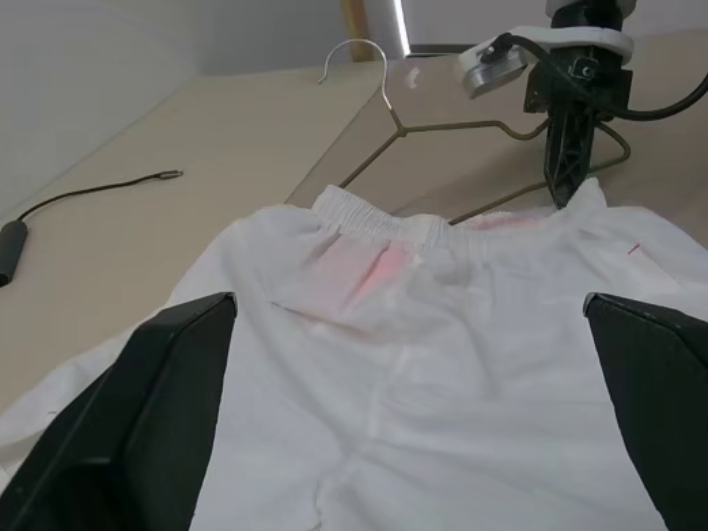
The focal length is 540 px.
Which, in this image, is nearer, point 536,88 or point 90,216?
point 536,88

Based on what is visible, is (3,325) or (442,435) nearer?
(442,435)

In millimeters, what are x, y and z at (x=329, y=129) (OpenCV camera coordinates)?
(-30, -162, 638)

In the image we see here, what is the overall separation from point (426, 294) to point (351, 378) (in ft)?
0.263

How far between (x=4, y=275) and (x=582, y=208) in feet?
1.738

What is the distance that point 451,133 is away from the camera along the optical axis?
55.7 centimetres

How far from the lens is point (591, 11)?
13.69 inches

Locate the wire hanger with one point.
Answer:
(469,125)

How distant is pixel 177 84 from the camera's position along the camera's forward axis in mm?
879

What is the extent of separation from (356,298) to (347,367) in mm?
62

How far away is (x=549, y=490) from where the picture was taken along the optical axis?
24.0 cm

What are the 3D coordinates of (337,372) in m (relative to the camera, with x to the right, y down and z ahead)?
(-0.010, 0.065, 0.320)

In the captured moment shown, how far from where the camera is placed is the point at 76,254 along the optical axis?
0.537m

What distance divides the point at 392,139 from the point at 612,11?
26.5 cm

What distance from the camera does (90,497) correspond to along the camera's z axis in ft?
0.197

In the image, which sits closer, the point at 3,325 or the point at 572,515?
the point at 572,515

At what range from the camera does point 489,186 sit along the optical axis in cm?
46.0

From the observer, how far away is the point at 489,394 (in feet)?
0.945
